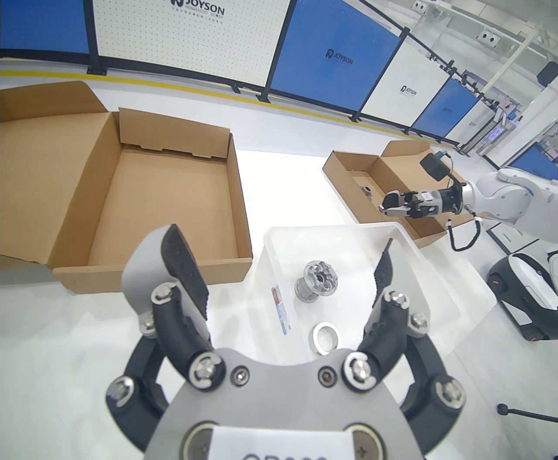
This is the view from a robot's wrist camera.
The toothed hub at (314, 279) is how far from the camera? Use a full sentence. Measured from the camera, the toothed hub at (314, 279) is 12.9 inches away.
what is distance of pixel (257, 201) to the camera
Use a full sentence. From the look of it, pixel (257, 201) is 18.1 inches from the camera.
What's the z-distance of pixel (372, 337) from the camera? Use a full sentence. The scene depth at pixel (372, 337) is 2.9 inches.
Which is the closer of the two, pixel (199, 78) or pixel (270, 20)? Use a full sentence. In this photo, of pixel (199, 78) and pixel (270, 20), the one closer to the camera is pixel (270, 20).
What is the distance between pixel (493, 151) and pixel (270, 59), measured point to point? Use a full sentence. The Euclidean distance from pixel (493, 151) to pixel (270, 59) measures 184.5 inches.
